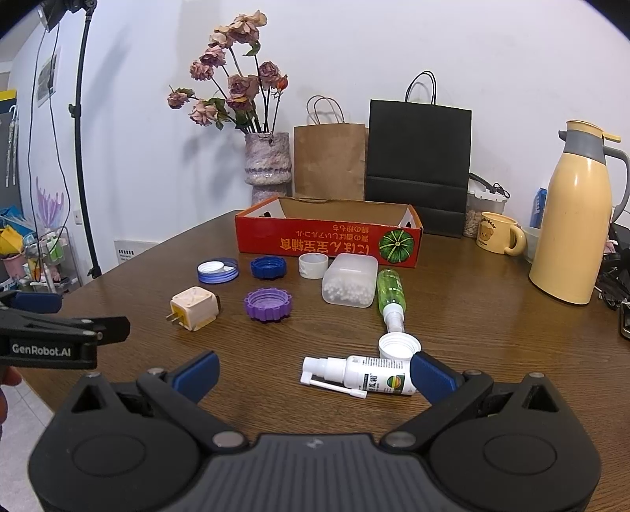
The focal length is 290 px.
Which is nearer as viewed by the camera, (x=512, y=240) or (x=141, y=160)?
(x=512, y=240)

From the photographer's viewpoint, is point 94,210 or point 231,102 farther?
point 94,210

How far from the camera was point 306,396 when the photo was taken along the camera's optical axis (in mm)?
238

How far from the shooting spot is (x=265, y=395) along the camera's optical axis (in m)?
0.238

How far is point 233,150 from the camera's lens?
2.910 ft

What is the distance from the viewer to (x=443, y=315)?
0.359 metres

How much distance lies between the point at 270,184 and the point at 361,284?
533 millimetres

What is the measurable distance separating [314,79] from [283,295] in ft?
2.367

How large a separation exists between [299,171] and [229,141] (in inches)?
11.61

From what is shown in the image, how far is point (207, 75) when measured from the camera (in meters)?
0.634

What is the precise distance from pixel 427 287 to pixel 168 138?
1.060 meters

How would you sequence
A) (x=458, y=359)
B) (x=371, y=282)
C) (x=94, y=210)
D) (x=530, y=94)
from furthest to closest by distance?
(x=94, y=210) → (x=530, y=94) → (x=371, y=282) → (x=458, y=359)

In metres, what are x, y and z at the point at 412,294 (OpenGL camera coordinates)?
(0.140, -0.014, -0.413)

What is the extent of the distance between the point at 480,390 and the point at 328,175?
2.537 feet

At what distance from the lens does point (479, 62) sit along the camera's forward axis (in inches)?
21.75

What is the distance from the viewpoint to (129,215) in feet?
3.747

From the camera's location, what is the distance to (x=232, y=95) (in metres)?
0.597

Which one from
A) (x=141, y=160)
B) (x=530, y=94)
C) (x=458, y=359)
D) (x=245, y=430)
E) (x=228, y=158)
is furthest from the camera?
(x=141, y=160)

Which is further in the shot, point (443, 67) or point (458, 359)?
point (443, 67)

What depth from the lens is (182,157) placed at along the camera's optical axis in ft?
3.105

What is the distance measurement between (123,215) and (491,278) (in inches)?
57.37

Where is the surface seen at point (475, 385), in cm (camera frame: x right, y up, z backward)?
(4.9, -3.1, -7.7)

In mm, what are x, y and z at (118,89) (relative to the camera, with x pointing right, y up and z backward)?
(-895, 883, -871)
